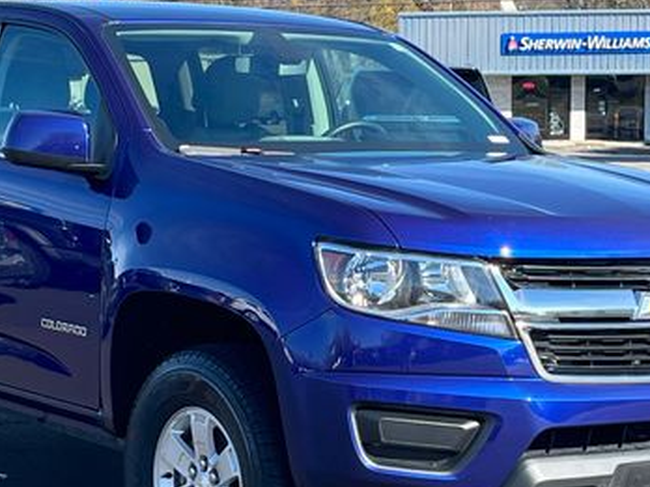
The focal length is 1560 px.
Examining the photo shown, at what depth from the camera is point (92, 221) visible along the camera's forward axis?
5.11 m

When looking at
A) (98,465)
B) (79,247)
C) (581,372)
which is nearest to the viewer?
(581,372)

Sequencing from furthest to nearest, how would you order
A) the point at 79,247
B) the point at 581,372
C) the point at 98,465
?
the point at 98,465
the point at 79,247
the point at 581,372

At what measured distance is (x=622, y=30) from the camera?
5868 cm

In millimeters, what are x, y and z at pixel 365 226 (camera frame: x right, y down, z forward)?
(110, -46, 4330)

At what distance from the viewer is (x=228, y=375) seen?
4.61m

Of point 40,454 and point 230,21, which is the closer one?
point 230,21

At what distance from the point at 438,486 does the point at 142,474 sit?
114 centimetres

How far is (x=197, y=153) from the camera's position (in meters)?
5.09

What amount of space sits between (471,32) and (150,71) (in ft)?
181

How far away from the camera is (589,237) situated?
4.40m

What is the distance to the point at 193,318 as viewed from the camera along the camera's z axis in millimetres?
4990

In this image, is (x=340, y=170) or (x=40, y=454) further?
(x=40, y=454)

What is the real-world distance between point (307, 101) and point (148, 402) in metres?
1.43

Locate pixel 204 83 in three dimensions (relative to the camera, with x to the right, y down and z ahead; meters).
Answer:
(-0.43, -0.57, 5.52)

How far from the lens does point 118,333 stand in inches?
198

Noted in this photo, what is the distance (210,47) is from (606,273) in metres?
1.94

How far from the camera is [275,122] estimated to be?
18.3 ft

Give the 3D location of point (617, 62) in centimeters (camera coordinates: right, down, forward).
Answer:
(1086, -673, 5908)

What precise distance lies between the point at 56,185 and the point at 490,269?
5.60 ft

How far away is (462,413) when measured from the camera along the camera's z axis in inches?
166

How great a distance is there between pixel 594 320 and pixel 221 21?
2.25m
